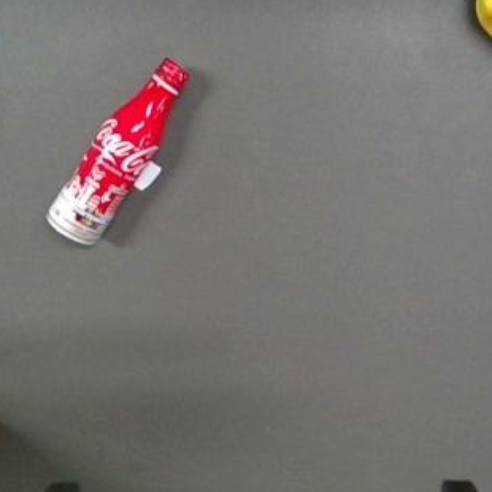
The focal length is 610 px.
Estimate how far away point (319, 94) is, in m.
0.581
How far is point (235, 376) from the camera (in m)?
0.641
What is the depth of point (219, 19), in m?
0.568
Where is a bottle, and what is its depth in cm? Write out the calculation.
Location: (116, 157)
Endpoints: (71, 240), (184, 67)
Span in pixels = sqrt((184 - 71)**2 + (240 - 67)**2) = 207 px
True span ~ 19.2 cm
Distance = focal length * true span / span in pixels = 610 * 19.2 / 207 = 56.6 cm
